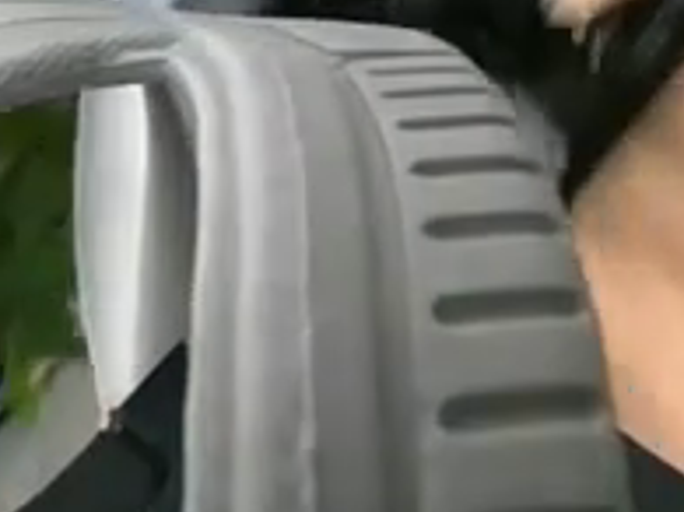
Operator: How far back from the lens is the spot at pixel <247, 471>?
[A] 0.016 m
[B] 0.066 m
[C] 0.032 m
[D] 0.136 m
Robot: B
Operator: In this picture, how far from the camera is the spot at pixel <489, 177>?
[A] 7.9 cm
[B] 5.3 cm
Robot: A
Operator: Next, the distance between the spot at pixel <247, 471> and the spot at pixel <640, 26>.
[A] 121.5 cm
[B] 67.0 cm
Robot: B
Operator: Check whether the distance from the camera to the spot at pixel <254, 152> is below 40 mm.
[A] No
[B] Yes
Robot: A
